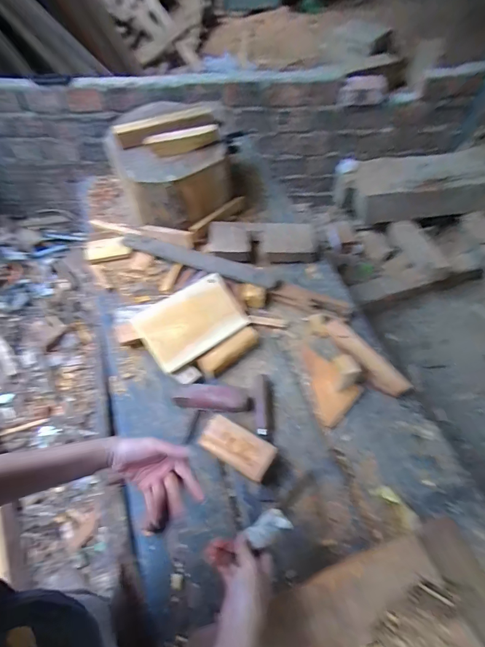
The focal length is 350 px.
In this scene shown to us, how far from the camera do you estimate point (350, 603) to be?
436 mm

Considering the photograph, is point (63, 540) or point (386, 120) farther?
point (386, 120)

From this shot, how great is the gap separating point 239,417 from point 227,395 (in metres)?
0.056

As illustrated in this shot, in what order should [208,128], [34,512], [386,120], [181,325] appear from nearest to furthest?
1. [181,325]
2. [208,128]
3. [34,512]
4. [386,120]

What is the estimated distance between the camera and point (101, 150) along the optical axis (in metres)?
1.748

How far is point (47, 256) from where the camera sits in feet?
6.037

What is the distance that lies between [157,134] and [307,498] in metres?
1.022

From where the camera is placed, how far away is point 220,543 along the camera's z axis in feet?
1.405

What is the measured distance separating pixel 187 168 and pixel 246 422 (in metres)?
0.692

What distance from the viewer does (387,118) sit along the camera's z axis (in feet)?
6.084

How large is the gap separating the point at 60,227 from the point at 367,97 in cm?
172.4

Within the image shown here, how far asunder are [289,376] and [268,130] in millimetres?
1498

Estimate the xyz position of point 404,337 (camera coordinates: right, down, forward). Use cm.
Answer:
(75.0, 7.2, 167.3)

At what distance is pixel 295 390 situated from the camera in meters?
0.805

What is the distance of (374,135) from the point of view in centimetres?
190.8

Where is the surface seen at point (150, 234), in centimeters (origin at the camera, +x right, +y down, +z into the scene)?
(-28.1, -26.4, 108.3)

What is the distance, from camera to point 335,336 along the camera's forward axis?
86.9 centimetres

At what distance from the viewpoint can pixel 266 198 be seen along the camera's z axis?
115.6 cm

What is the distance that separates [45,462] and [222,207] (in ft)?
2.960

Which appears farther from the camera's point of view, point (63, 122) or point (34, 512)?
point (63, 122)

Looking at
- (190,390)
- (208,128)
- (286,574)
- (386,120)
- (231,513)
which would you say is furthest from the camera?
(386,120)

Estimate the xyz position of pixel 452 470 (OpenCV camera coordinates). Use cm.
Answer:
(41.3, 29.2, 68.7)

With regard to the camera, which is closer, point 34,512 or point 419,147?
point 34,512
